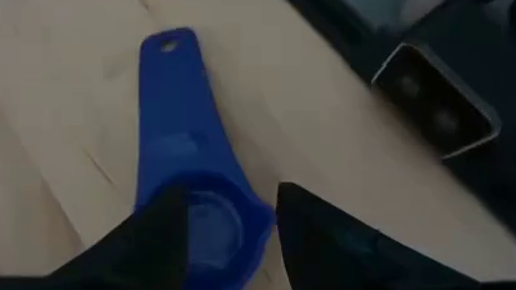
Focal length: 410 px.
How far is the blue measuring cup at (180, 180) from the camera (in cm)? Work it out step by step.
Real size: about 4.5 cm
Edge pixels: (136, 200), (235, 157)
Size in pixels = sqrt((235 - 136)^2 + (200 - 157)^2) = 108 px
Distance from the camera = focal length * real size / size in pixels = 410 * 4.5 / 108 = 17.1 cm
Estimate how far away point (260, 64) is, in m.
0.196
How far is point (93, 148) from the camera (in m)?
0.202
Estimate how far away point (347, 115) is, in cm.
18.3
